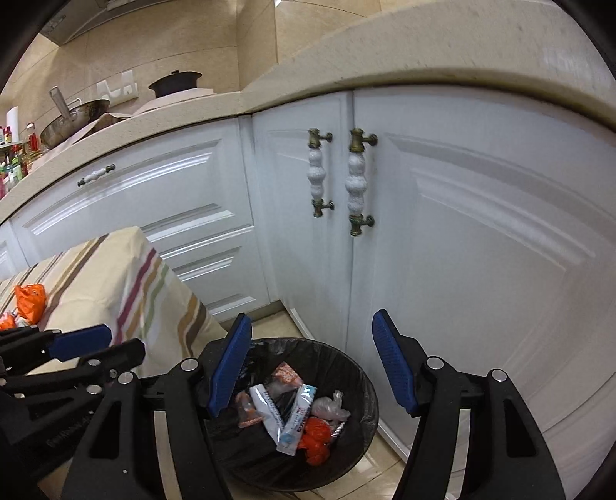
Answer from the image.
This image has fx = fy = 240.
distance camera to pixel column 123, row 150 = 38 centimetres.
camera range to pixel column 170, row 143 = 45 centimetres.
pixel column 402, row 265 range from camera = 24 centimetres.
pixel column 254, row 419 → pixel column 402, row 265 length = 34 centimetres.
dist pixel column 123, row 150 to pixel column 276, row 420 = 66 centimetres.
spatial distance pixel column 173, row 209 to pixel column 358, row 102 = 52 centimetres.
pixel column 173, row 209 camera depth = 53 centimetres.
